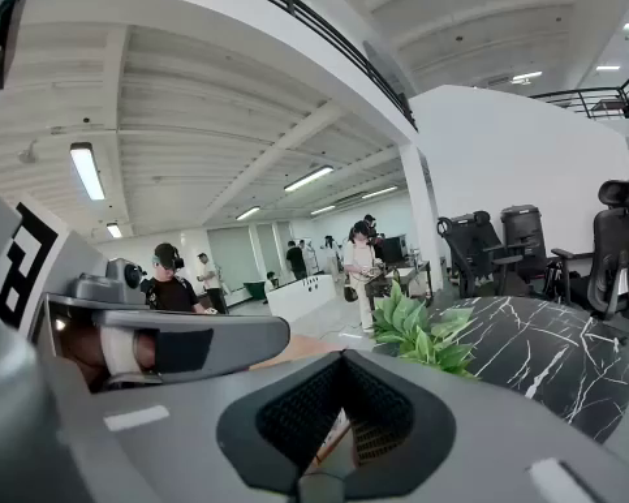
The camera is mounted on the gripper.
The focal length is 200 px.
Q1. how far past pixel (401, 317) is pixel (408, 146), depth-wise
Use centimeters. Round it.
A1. about 228 cm

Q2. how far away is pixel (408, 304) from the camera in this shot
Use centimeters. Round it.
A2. about 39 cm

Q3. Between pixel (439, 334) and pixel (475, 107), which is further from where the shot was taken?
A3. pixel (475, 107)

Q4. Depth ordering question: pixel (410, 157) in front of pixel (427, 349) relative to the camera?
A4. no

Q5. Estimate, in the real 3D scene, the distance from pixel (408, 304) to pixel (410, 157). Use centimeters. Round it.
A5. about 308 cm

